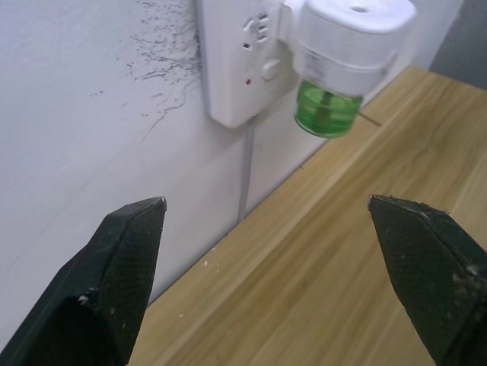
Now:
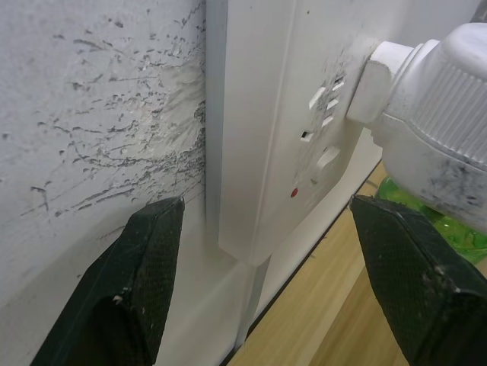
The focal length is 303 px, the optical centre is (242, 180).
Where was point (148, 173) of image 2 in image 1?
[172, 67]
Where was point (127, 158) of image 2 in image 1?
[162, 57]
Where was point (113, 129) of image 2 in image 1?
[156, 41]
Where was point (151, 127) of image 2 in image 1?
[172, 42]
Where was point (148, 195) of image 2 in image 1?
[172, 79]
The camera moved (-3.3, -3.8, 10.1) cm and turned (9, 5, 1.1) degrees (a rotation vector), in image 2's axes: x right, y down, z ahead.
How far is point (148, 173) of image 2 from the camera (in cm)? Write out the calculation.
Match in image 1: (172, 67)
Lens distortion: small
Without the rotation = (172, 67) rotated by (-9, -5, -1.1) degrees = (146, 118)
Disparity in y = 118 - 173 = -55 px
Pixels from centre = 118 - 180 = -62 px
Depth = (focal length × move down - pixels from centre × move ahead) / disparity = (303 × (-3.8) - (-62) × 10.1) / (-55) = (-1151.4 - (-626.2)) / (-55) = -525.2 / (-55) = 9.5 cm
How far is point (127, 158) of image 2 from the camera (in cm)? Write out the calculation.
Match in image 1: (162, 57)
Lens distortion: small
Without the rotation = (162, 57) rotated by (-9, -5, -1.1) degrees = (136, 109)
Disparity in y = 109 - 158 = -49 px
Pixels from centre = 109 - 180 = -71 px
Depth = (focal length × move down - pixels from centre × move ahead) / disparity = (303 × (-3.8) - (-71) × 10.1) / (-49) = (-1151.4 - (-717.1)) / (-49) = -434.3 / (-49) = 8.9 cm
